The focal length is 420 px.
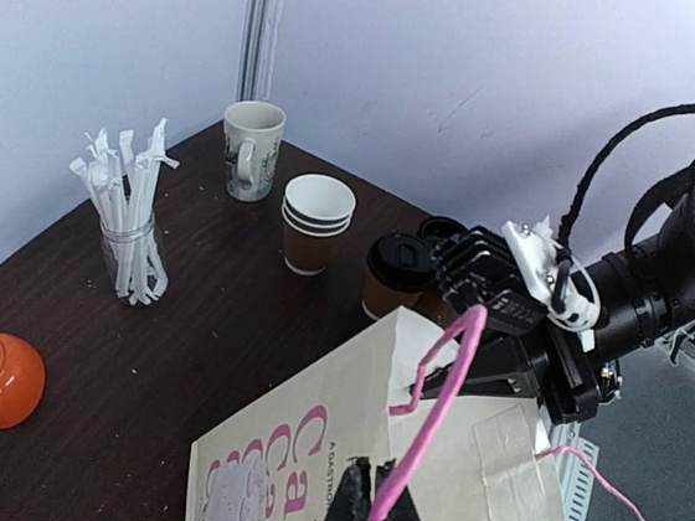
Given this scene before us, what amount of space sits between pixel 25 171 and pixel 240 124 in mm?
330

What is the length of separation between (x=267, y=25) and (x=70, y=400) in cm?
71.9

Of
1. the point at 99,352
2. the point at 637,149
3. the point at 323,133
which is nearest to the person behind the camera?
the point at 99,352

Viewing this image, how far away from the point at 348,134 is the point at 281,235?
0.290m

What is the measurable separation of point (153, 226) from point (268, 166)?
0.240m

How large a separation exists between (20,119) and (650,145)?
2.975 ft

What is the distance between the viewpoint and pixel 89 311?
45.9 centimetres

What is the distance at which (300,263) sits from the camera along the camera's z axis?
55.9 cm

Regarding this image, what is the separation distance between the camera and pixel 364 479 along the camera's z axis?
0.082 metres

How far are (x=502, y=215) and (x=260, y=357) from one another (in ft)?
1.639

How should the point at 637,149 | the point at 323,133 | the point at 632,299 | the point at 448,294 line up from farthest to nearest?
the point at 323,133 → the point at 637,149 → the point at 632,299 → the point at 448,294

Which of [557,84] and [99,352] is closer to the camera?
[99,352]

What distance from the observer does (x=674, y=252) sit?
0.470ft

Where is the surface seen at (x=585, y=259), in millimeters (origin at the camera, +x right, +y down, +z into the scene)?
(436, -3, 682)

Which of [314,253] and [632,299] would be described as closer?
[632,299]

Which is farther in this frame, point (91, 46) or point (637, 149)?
point (637, 149)

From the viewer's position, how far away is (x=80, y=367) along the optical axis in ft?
1.334

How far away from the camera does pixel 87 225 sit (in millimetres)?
551

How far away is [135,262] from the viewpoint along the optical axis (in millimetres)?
438

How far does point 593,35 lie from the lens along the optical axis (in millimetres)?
475

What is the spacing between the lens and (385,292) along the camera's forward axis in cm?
49.1

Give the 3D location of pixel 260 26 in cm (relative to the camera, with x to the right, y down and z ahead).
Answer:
(-17.6, -45.9, 72.2)

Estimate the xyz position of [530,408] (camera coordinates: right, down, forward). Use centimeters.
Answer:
(10.8, 8.8, 22.1)
